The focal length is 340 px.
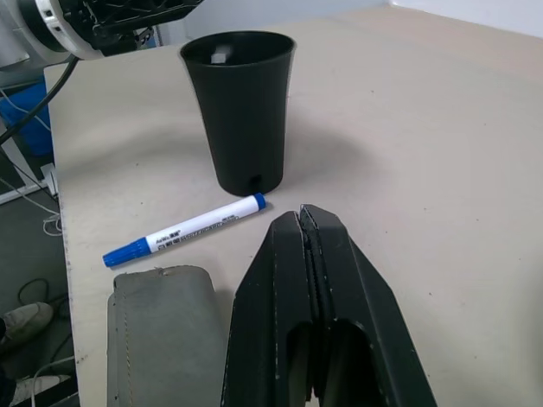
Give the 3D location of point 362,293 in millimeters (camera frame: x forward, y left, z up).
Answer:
(64, -17, -17)

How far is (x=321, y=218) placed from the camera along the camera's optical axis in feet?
0.272

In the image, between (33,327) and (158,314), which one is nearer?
(158,314)

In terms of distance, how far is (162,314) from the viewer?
177mm

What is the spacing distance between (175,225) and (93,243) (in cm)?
6.7

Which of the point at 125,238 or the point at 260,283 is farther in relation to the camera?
the point at 125,238

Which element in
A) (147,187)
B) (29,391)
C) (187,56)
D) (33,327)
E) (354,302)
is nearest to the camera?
(354,302)

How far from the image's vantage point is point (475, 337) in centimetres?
19.0

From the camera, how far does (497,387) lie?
170 millimetres

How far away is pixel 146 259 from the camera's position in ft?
0.805

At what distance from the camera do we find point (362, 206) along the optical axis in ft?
0.904

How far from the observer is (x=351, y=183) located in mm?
300

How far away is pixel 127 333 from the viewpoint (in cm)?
16.6

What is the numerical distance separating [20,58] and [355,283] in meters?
0.311

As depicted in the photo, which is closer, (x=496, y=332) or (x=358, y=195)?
(x=496, y=332)

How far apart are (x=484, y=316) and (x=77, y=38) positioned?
32.4cm

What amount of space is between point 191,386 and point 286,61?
20.4 centimetres

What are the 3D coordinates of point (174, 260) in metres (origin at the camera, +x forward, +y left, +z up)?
(0.244, 0.070, -0.041)

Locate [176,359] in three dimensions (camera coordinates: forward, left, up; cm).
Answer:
(16.0, 4.5, -7.4)

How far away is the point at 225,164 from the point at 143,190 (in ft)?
0.281

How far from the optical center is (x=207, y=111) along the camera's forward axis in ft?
0.818

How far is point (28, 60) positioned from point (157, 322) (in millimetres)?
236

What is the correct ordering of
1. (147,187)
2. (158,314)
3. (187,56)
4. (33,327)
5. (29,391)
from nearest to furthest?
1. (158,314)
2. (187,56)
3. (147,187)
4. (29,391)
5. (33,327)
